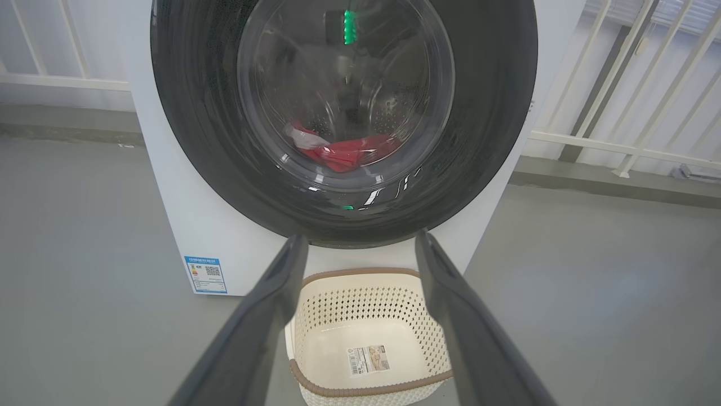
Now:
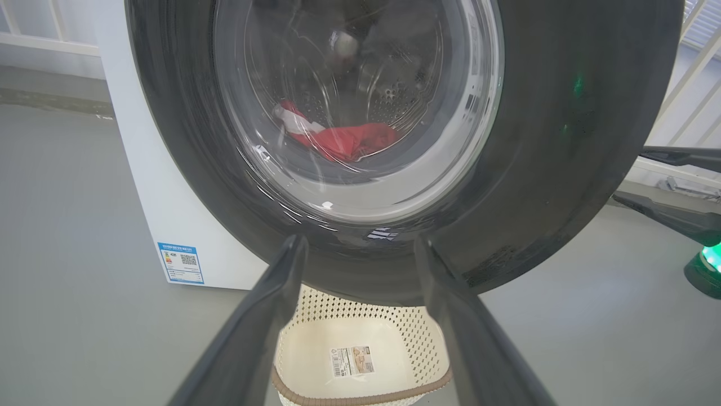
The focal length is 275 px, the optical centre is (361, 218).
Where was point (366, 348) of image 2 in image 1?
[381, 347]
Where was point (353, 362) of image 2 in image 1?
[369, 360]
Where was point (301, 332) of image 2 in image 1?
[319, 334]
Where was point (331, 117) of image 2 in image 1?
[335, 131]
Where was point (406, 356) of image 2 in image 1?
[420, 352]
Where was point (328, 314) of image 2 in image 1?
[343, 316]
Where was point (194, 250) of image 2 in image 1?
[217, 261]
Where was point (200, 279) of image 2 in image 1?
[224, 289]
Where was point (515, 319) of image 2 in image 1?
[527, 314]
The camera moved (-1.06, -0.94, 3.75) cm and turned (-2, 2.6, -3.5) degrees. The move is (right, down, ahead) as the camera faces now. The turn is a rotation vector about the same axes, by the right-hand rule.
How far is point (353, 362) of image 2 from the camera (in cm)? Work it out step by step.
In image 1: (369, 360)
Lens distortion: small
Without the rotation = (369, 360) rotated by (2, -2.6, 3.5) degrees = (348, 348)
Shift in y = 348 − 362 = -14 px
Pixels from centre = 348 − 218 = 130 px
Depth = (focal length × move down − pixels from centre × move ahead) ÷ shift = (275 × (-0.94) − 130 × 3.75) ÷ (-14) = (-258.5 − 487.5) ÷ (-14) = -746 ÷ (-14) = 53.3 cm
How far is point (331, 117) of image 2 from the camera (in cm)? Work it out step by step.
In image 1: (335, 131)
Lens distortion: small
Without the rotation = (335, 131) rotated by (2, -2.6, 3.5) degrees = (328, 118)
Shift in x = 328 − 331 = -3 px, too small to triangulate
Depth by eye ≈ 46.4 cm
